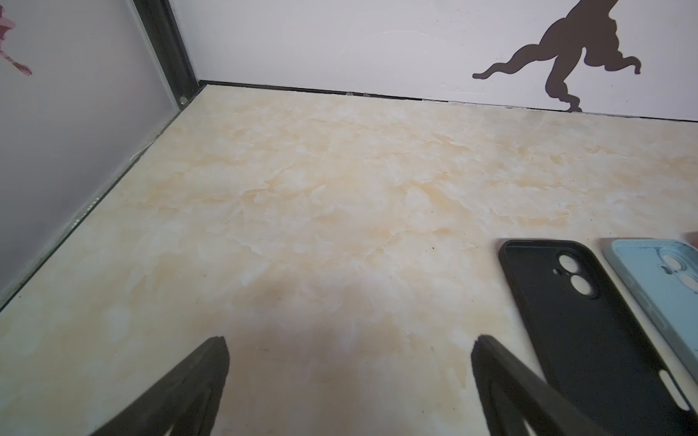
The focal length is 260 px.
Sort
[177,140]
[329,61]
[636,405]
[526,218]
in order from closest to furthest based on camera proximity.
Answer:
[636,405] → [526,218] → [177,140] → [329,61]

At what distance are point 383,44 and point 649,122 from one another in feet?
1.365

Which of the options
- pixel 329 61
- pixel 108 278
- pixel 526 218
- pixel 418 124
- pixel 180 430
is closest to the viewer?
pixel 180 430

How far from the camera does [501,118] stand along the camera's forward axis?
0.364m

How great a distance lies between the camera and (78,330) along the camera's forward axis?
164 millimetres

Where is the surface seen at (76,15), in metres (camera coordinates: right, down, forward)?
(-0.286, -0.198, 0.259)

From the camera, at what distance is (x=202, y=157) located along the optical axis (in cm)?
27.3

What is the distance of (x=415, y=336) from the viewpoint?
175 millimetres

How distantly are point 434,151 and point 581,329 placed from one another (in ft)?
0.656

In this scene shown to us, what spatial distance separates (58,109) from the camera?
9.96 inches

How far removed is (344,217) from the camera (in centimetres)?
23.4

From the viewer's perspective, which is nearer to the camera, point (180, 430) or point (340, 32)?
point (180, 430)

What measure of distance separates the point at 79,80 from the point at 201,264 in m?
0.256

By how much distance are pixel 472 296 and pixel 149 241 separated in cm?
25.4

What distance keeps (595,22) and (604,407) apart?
455 mm

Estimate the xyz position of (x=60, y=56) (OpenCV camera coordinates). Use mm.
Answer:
(-289, -151, 249)

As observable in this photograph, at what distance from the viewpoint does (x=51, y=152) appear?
250 millimetres

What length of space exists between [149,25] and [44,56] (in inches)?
5.53

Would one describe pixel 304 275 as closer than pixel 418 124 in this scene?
Yes

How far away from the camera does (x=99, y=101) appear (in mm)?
292

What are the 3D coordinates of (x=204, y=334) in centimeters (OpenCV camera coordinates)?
(-9.2, 6.9, 16.7)

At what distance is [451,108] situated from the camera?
0.373 metres

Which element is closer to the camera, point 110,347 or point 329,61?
point 110,347
